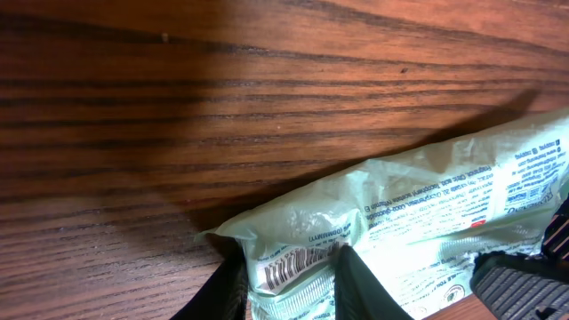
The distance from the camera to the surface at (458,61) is 0.087 metres.
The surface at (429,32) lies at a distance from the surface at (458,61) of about 0.017 metres.
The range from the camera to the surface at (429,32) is 0.078 metres.
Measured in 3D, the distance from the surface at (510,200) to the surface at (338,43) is 0.090 metres.
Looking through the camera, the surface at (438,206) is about 0.096 metres away.
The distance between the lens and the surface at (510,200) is 0.105 metres.
